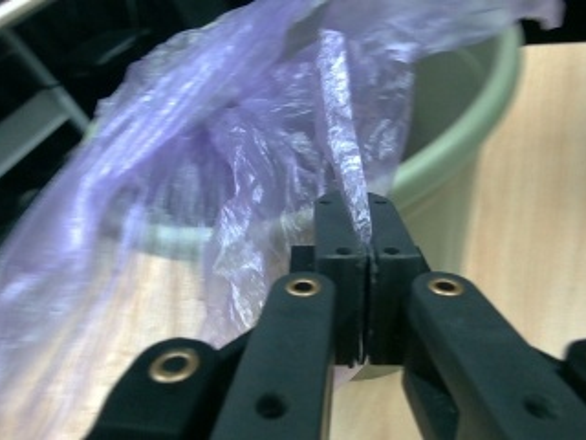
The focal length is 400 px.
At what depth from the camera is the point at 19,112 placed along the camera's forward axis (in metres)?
1.752

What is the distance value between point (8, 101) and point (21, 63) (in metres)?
0.177

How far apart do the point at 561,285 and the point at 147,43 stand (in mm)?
1959

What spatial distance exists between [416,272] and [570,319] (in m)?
0.248

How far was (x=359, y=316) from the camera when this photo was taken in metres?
0.086

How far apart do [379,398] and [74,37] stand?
224.6 cm

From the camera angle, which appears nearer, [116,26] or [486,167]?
[486,167]

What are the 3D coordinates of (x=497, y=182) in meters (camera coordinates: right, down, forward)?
(0.190, -0.035, 0.357)

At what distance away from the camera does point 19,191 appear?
6.433 ft

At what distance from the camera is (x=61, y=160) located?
6.890 ft

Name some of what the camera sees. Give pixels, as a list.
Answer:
- bag (206,138)

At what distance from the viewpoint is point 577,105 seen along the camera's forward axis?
38.6 centimetres

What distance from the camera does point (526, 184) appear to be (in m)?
0.345

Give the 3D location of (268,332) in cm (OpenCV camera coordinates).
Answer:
(-0.4, 1.8, 6.3)

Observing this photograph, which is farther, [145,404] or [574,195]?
[574,195]

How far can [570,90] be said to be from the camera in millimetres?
402

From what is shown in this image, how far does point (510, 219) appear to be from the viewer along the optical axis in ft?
1.073

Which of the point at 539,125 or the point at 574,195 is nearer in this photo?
the point at 574,195
